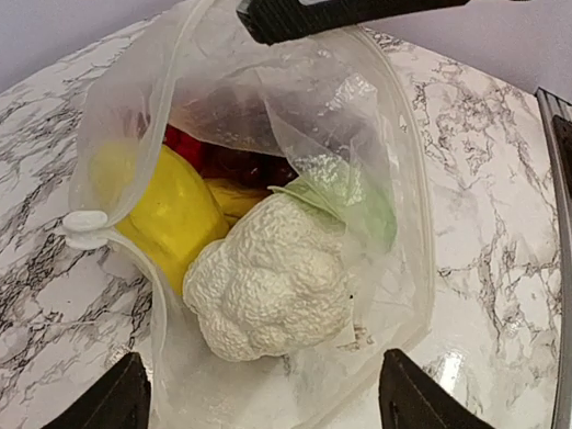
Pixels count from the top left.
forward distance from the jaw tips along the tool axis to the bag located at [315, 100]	7.2 centimetres
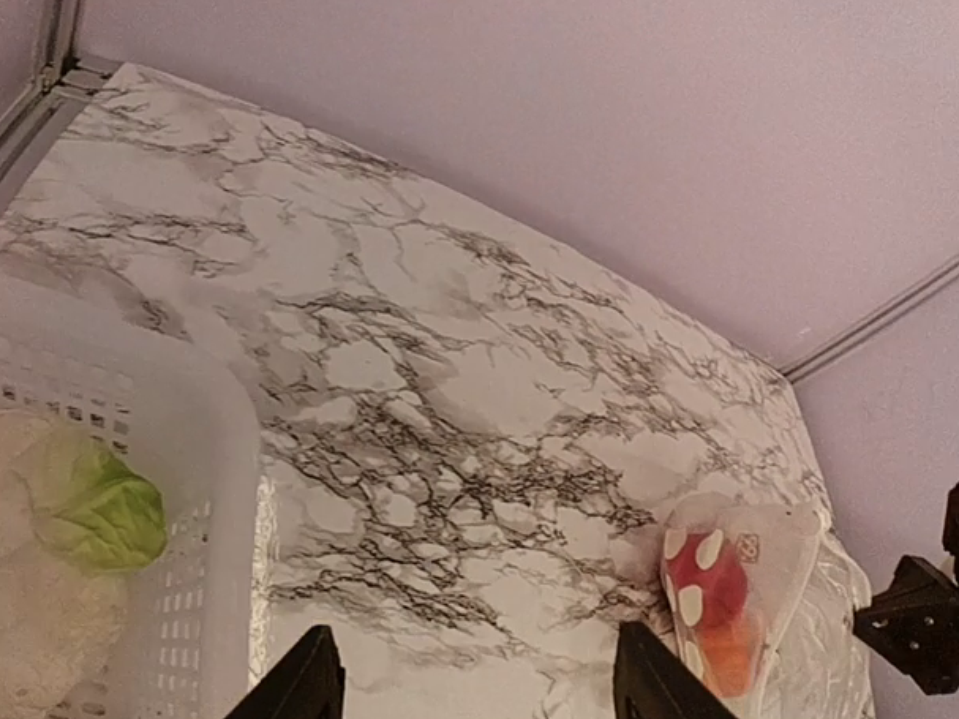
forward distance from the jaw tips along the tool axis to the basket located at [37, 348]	7.5 centimetres
